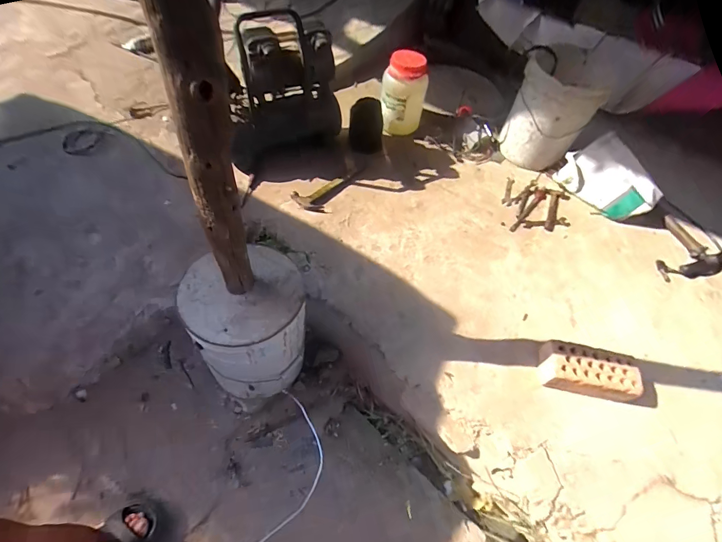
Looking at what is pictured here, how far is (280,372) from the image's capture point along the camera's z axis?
39.91 inches

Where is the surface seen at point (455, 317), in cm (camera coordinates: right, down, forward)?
(28.7, 14.1, 115.5)

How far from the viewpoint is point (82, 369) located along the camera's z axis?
1.108 m

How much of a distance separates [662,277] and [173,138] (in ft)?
6.166

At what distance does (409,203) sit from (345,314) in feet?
1.629

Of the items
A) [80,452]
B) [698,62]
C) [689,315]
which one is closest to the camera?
[80,452]

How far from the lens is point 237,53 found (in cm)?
128.4

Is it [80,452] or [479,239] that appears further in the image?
[479,239]

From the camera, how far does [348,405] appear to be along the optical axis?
1.151 meters

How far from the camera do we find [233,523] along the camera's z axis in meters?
0.972

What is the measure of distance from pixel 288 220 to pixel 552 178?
1023mm

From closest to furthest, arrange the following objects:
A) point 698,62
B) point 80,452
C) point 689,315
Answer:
point 80,452
point 689,315
point 698,62

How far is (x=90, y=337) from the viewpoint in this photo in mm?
1143

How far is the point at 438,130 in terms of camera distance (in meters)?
1.620

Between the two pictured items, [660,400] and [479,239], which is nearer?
[660,400]

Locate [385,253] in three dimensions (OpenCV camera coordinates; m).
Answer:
(0.084, -0.060, 1.273)

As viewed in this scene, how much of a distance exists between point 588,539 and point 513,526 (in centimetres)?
17.9

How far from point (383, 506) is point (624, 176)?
53.18 inches

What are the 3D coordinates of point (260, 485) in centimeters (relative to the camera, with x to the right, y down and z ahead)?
(-27.0, 57.6, 102.9)

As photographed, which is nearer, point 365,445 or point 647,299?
point 365,445

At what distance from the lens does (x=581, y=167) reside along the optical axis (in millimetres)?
1411

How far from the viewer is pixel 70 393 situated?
1.089 m

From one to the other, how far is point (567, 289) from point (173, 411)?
1.266m
